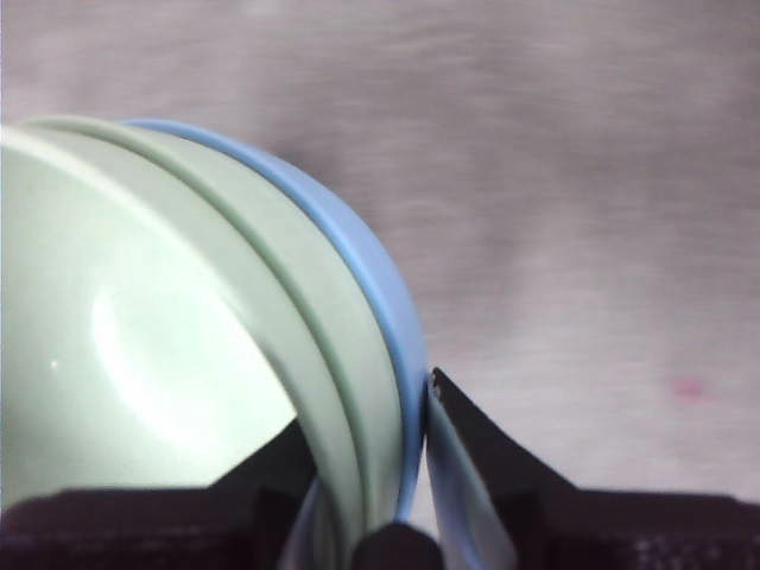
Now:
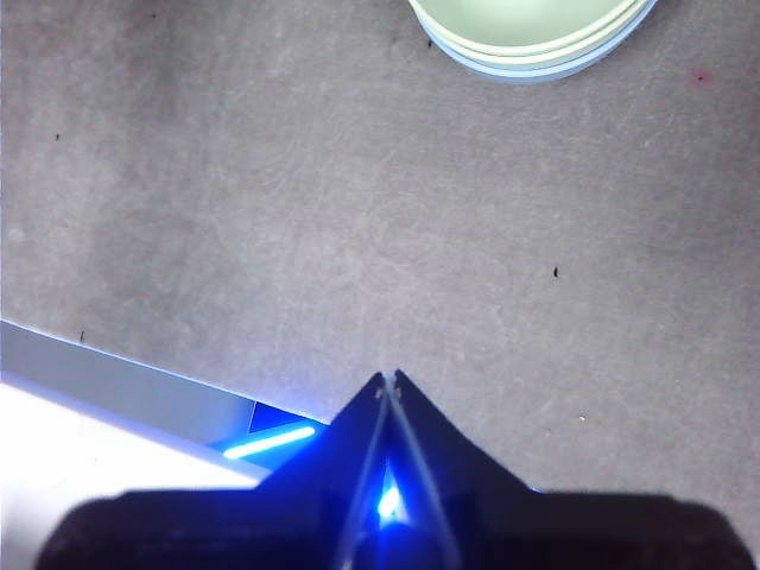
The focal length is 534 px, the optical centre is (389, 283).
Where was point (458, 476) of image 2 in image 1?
on the gripper
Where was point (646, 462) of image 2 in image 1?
out of view
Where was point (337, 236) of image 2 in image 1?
out of view
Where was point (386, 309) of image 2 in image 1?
out of view
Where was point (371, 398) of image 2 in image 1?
on the gripper
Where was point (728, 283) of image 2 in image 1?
out of view
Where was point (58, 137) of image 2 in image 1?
out of view
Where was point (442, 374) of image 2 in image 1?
out of view
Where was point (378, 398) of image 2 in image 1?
on the gripper
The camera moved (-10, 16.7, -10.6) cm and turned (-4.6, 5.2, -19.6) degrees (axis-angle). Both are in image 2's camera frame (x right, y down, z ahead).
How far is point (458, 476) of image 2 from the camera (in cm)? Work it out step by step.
Match in image 1: it moves with the camera, so can't triangulate
Depth by eye ≈ 8.3 cm
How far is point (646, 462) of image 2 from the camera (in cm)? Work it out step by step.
Match in image 1: out of view, so can't triangulate
Depth by eye ≈ 30.6 cm
